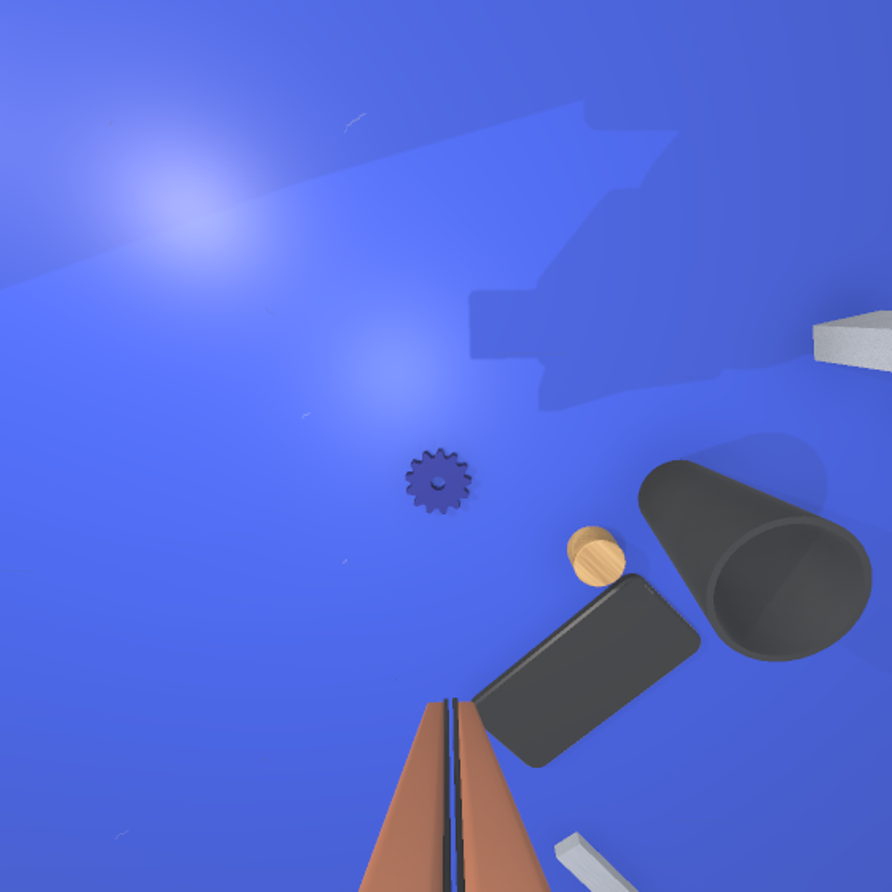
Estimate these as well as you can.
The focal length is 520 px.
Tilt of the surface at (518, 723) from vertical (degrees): 90
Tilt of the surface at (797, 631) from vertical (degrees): 5
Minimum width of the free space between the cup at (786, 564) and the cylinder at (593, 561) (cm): 2.0
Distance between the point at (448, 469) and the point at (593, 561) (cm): 10.1
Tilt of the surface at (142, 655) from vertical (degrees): 90
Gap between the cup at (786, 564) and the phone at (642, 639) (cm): 3.2
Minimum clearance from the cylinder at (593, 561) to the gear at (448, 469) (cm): 7.1
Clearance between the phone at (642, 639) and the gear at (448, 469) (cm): 10.7
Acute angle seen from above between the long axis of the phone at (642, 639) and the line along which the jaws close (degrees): 44
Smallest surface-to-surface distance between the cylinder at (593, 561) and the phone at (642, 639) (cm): 1.3
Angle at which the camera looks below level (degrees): 75
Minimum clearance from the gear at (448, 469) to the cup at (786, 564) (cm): 10.2
